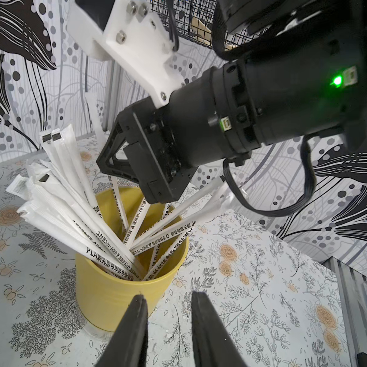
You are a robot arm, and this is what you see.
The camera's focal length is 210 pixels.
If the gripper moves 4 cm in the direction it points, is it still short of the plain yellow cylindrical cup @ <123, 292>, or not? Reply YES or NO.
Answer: YES
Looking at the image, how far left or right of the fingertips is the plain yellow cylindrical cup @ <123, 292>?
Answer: left by 0.037 m
